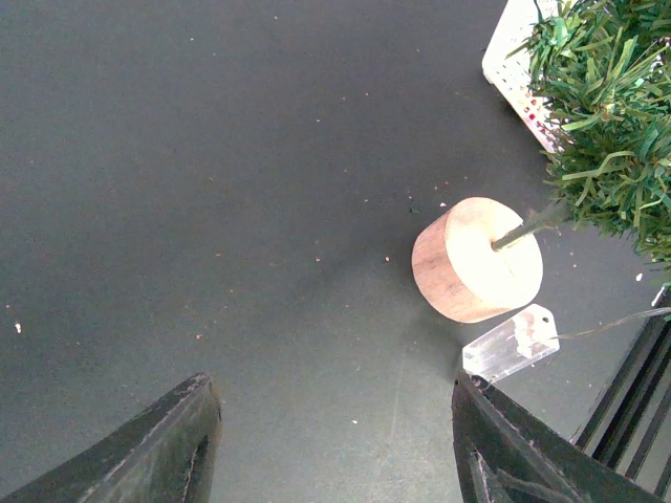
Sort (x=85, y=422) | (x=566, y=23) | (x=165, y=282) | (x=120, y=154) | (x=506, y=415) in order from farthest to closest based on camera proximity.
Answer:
(x=120, y=154)
(x=165, y=282)
(x=85, y=422)
(x=566, y=23)
(x=506, y=415)

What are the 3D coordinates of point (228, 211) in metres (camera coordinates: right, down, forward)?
(-0.081, -0.033, 0.308)

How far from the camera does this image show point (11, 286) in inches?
9.52

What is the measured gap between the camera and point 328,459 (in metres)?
0.269

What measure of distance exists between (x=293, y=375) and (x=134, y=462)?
22.9 centimetres

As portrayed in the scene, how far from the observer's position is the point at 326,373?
11.42 inches

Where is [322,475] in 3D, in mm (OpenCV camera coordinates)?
(-9, 142, 265)

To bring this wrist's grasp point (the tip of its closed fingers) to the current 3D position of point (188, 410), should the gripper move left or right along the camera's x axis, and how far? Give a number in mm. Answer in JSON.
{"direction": "left", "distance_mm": 28}

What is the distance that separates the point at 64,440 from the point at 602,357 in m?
0.436

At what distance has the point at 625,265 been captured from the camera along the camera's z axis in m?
0.452

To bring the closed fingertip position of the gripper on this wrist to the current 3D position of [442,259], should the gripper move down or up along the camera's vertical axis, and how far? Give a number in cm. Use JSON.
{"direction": "up", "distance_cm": 3.0}

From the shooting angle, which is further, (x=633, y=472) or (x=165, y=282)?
(x=633, y=472)

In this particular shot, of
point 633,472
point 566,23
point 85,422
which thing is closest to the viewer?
point 566,23

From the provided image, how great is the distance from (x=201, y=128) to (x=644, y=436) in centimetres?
47.2

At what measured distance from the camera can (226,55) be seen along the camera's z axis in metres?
0.362

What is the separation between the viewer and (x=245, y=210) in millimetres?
314

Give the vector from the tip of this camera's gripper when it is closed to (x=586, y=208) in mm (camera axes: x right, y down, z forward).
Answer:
(136, -59, 128)

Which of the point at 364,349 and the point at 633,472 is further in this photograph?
the point at 633,472

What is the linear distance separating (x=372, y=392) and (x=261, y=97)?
0.260 metres

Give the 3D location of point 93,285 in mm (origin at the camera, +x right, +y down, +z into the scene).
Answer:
(-153, 19, 258)

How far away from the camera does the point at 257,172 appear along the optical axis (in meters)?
0.329

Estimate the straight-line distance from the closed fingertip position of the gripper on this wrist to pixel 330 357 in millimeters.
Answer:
204

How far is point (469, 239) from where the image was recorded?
0.314 meters

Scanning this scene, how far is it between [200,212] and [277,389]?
13.7 cm

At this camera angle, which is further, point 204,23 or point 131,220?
point 204,23

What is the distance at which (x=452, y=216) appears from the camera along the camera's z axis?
1.041ft

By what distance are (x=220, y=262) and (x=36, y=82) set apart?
0.186 metres
